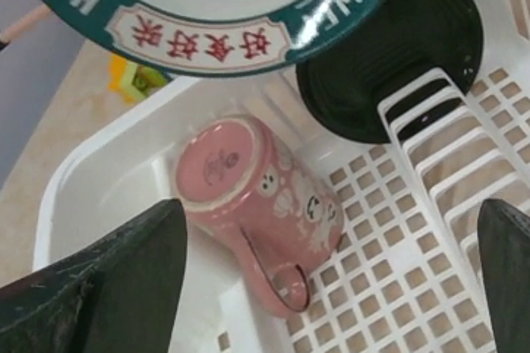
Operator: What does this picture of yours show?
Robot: It shows my gripper above a white dish rack holding a pink mug, with a dark round item and a green-rimmed plate nearby.
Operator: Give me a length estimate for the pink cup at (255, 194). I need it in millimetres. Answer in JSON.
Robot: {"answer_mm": 136}
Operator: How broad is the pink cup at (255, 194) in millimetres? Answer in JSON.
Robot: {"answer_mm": 85}
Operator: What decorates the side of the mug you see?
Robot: It has pale cartoon figures with little faces printed on it.
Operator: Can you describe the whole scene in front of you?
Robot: A pink mug lies tipped on its side in a white plastic rack with a grid-like base, and a dark round item sits near the rack's upright slots. A plate with a green rim and red Chinese characters is partly visible at the top. The dark fingers of my gripper show at the left and right edges.
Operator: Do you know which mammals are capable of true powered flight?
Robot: Bats
